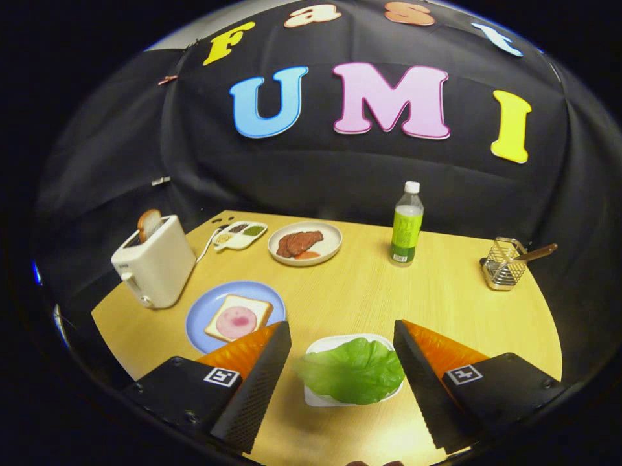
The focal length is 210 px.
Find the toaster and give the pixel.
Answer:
[154,262]

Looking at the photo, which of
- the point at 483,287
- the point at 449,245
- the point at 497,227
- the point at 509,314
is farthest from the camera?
the point at 497,227

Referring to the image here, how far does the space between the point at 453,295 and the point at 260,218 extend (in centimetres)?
72.0

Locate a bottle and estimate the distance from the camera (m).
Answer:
(407,223), 0.391 m

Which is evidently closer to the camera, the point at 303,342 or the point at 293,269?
the point at 303,342

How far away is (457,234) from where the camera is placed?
24.37 inches

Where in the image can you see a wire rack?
[504,263]

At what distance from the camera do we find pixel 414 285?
388 mm

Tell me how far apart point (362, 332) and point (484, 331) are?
0.735 feet

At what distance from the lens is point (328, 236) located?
1.996 feet

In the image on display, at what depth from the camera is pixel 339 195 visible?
0.707 meters

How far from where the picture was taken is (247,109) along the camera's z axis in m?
0.652

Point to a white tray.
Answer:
(340,342)

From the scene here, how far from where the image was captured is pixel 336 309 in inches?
14.31

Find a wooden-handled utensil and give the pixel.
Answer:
(534, 253)

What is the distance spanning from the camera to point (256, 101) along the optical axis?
62.2cm

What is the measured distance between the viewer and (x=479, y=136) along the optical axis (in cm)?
43.3

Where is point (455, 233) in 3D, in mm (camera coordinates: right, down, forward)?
(501, -4, 619)

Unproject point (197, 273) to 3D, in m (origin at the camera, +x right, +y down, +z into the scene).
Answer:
(-0.314, 0.119, 0.511)

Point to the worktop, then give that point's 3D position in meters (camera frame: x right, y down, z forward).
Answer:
(457,304), at (0.274, 0.158, 0.313)

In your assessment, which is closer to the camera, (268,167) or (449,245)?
(449,245)

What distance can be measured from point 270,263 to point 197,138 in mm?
812

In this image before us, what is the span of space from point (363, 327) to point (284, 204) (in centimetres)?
61.5
